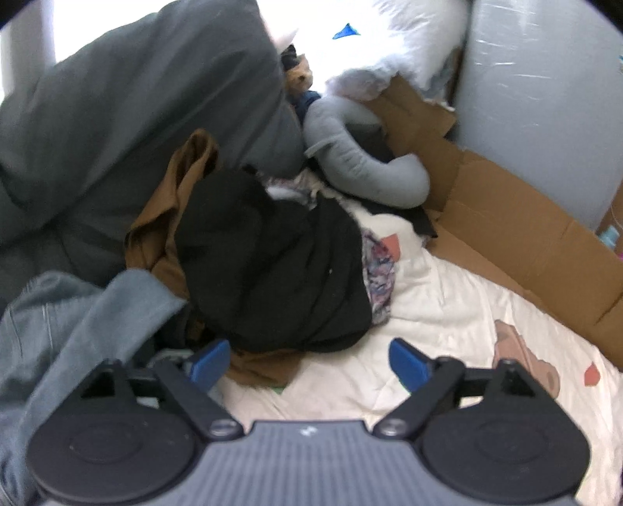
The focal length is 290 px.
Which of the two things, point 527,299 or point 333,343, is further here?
point 527,299

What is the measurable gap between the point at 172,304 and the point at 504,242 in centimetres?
68.0

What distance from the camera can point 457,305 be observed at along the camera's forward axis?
490 millimetres

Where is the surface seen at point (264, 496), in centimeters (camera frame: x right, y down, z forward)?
(-0.8, 4.0, 4.2)

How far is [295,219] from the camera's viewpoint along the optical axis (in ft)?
1.414

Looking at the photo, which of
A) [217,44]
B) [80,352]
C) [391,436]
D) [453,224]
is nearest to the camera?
[391,436]

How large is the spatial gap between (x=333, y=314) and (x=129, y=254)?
1.000 ft

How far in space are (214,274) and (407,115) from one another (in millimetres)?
556

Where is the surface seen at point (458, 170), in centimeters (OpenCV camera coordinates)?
(34.7, -25.2, 57.5)

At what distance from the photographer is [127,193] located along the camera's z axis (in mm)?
339

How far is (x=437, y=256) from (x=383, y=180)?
220 millimetres

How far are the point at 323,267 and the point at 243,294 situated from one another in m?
0.138

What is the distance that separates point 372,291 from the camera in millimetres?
457

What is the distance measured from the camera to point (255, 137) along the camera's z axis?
44.5 centimetres

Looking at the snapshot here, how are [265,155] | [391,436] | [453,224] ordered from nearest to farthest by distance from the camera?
[391,436] < [265,155] < [453,224]

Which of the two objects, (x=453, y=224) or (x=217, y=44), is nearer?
(x=217, y=44)

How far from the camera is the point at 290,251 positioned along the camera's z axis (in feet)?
1.313

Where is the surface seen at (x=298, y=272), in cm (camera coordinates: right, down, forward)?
(-1.3, -0.9, 39.0)

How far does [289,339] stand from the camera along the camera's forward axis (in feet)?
1.152

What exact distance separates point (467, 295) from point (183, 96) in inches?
23.40

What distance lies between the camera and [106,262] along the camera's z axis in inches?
13.57

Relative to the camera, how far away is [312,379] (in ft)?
1.227

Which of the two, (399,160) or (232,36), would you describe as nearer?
(232,36)
